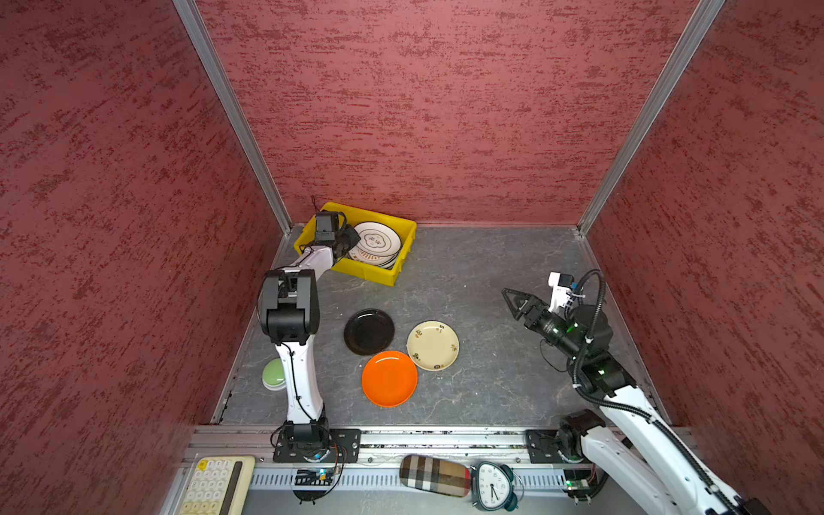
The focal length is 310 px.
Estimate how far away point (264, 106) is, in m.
0.925
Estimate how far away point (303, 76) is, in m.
0.850
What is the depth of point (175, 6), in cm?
71.3
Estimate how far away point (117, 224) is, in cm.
57.2
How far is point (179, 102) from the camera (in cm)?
71.7
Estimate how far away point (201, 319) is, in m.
0.796
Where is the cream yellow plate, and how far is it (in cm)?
(434, 345), 91.6 cm
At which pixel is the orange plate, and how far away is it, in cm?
(389, 379), 84.5 cm
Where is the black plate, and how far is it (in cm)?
(368, 331), 92.5 cm
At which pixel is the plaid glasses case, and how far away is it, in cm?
(445, 477), 68.6 cm
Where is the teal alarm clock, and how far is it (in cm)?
(492, 486), 66.9 cm
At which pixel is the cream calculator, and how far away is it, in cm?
(219, 484), 68.1 cm
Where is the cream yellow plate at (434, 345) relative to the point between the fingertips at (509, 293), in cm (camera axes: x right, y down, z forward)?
-17.6, 17.4, 16.1
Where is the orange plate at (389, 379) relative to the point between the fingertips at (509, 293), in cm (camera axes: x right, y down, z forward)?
-29.9, 24.5, 9.0
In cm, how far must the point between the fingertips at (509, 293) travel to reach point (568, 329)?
17.6
